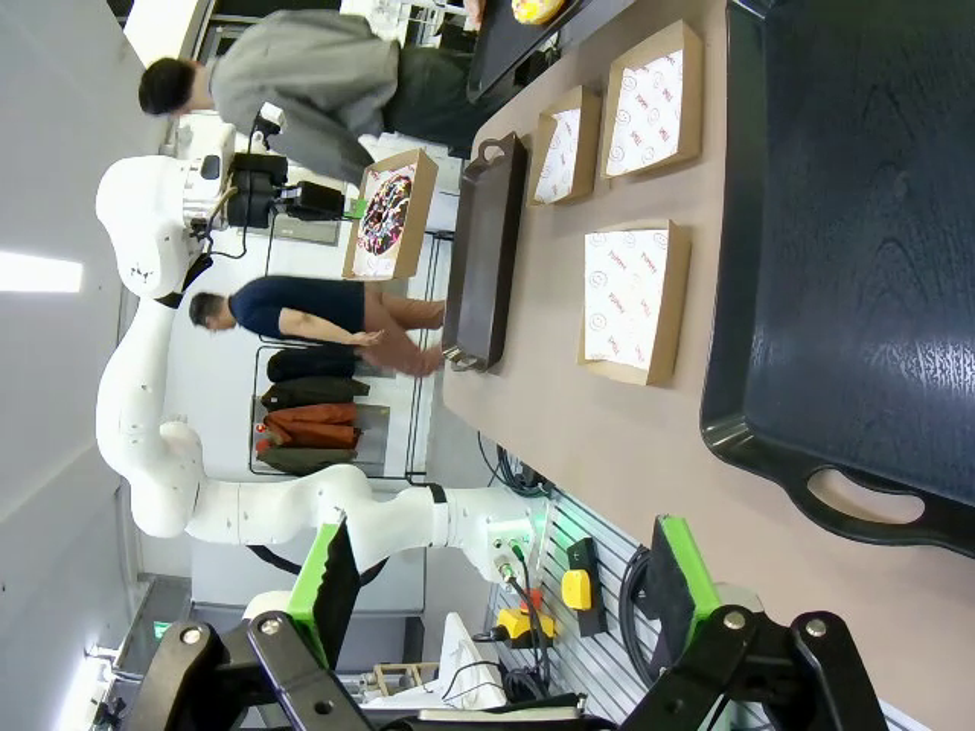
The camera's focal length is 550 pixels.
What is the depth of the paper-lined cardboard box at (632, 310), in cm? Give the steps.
Physical size ≈ 15.4 cm
Edges: (628, 382), (639, 222)
Size in the image = sqrt((639 - 628)^2 + (382 - 222)^2) = 160 px
Depth = focal length * physical size / size in the image = 550 * 15.4 / 160 = 52.9 cm
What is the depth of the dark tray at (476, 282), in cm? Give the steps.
Physical size ≈ 40.8 cm
Edges: (469, 368), (498, 141)
Size in the image = sqrt((498 - 469)^2 + (368 - 141)^2) = 229 px
Depth = focal length * physical size / size in the image = 550 * 40.8 / 229 = 98.0 cm
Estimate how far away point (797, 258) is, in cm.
33.2
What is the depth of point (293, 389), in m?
3.88
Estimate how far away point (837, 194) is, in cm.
29.7
